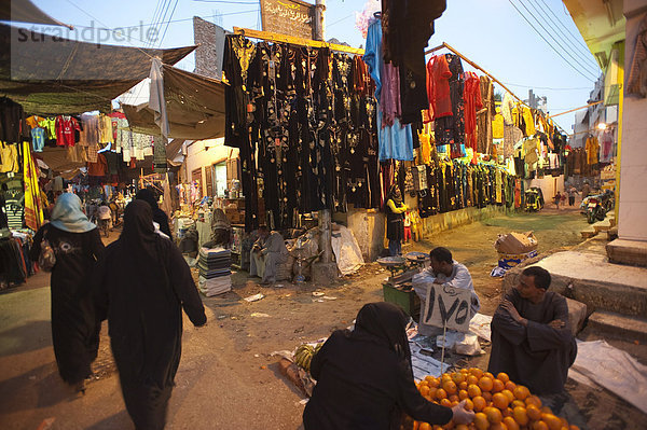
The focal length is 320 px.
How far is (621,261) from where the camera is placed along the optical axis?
4.26 meters

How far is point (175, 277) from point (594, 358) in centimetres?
383

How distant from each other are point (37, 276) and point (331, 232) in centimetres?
759

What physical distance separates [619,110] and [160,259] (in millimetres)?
8835

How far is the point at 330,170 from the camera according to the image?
657 cm

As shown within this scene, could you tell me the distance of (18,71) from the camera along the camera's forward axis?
441 cm

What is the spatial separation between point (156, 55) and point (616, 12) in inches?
314

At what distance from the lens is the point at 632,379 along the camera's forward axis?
9.01ft

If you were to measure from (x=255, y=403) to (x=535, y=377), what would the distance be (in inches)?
95.7

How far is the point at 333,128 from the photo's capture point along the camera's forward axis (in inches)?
256

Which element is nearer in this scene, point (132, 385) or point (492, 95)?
point (132, 385)

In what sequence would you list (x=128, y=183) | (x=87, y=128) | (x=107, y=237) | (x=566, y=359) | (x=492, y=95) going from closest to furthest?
(x=566, y=359) < (x=492, y=95) < (x=87, y=128) < (x=107, y=237) < (x=128, y=183)

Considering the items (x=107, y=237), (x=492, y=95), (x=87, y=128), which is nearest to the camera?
(x=492, y=95)

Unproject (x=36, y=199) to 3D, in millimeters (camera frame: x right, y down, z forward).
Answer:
(-5855, -308, 6488)

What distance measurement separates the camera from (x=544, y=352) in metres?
2.57

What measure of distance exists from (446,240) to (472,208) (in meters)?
5.15

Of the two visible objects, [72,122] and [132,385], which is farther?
[72,122]

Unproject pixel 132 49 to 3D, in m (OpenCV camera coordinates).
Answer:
(-2.80, -2.43, 4.66)

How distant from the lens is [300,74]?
605cm

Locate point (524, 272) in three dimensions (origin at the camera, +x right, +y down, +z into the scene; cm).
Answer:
(168, 48, 267)

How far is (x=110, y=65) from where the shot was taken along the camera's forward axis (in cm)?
482

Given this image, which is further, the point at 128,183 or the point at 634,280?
the point at 128,183

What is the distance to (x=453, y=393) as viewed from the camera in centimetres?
233
